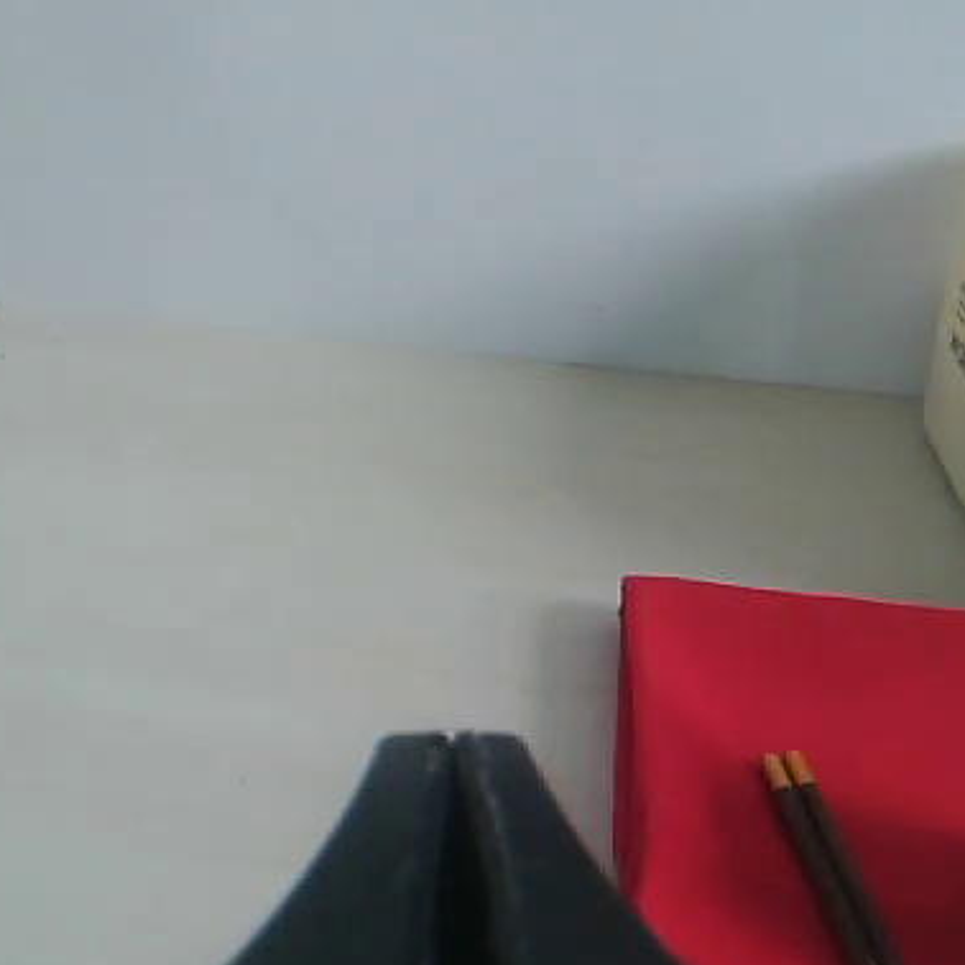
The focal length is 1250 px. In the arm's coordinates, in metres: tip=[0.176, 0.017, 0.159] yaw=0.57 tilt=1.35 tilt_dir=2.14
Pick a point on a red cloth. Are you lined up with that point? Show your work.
Red cloth: at (905, 700)
Spot straight below the gripper: below the image
Offset right in the image: about 0.160 m
Offset up in the image: about 0.244 m
Image right, in the arm's axes = (cos(yaw), sin(yaw)) = (cos(0.57), sin(0.57)) = (0.842, 0.540)
Image up, in the arm's axes = (-sin(yaw), cos(yaw)) = (-0.540, 0.842)
Move = offset right * image right + offset up * image up = 0.160 * (0.842, 0.540) + 0.244 * (-0.540, 0.842) = (0.003, 0.292) m
New position = tip + move = (0.176, 0.017) + (0.003, 0.292) = (0.179, 0.309) m
Distance to move = sqrt(0.003^2 + 0.292^2) = 0.292 m
Lined up (within 0.02 m)? 0.292 >= 0.02, so no
